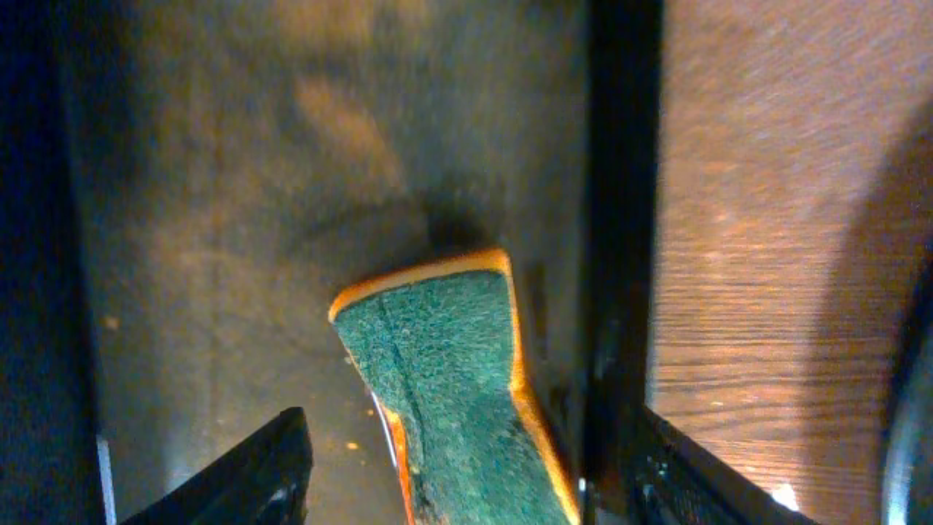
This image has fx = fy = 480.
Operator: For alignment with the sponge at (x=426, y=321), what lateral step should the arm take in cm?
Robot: Left by 1.2 cm.
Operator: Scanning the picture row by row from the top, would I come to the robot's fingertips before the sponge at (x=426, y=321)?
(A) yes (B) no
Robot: (B) no
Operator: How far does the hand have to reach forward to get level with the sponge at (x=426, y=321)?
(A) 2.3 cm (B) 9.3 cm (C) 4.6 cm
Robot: (C) 4.6 cm
